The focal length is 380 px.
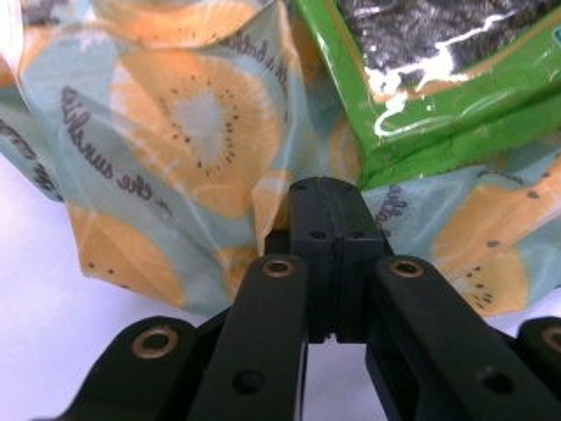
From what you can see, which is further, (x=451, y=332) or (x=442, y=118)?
(x=442, y=118)

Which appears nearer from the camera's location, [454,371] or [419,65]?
[454,371]

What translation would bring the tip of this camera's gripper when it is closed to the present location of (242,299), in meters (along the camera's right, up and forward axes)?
(-0.020, -0.008, -0.047)

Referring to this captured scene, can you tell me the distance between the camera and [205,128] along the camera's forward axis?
115 mm

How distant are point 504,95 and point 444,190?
31 mm

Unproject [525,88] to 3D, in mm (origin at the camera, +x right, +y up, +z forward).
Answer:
(69, 34, 104)

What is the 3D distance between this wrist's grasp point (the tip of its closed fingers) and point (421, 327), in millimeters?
55

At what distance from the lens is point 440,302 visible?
65 millimetres

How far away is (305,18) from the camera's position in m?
0.094

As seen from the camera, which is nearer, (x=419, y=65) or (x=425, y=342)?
(x=425, y=342)

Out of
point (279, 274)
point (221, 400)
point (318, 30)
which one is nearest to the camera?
point (221, 400)

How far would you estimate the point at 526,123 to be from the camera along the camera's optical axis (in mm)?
108

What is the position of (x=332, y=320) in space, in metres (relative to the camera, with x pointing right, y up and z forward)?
(0.012, -0.024, 0.084)

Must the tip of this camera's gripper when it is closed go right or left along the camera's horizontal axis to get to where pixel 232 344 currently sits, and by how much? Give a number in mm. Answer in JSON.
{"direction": "left", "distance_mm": 21}

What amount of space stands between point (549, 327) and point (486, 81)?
73 mm

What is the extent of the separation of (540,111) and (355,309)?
3.24 inches

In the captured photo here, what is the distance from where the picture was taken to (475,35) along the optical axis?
0.109m

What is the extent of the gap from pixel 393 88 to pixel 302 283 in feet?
0.217

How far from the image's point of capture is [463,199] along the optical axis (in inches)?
4.36

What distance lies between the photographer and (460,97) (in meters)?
0.106

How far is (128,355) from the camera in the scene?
5.8 centimetres

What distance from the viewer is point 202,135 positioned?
0.115m

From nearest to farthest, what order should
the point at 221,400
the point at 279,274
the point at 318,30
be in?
the point at 221,400
the point at 279,274
the point at 318,30

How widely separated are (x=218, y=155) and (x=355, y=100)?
43 millimetres

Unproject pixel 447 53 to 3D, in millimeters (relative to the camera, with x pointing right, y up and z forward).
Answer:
(49, 46, 109)

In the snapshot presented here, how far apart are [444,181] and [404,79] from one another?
0.105 feet
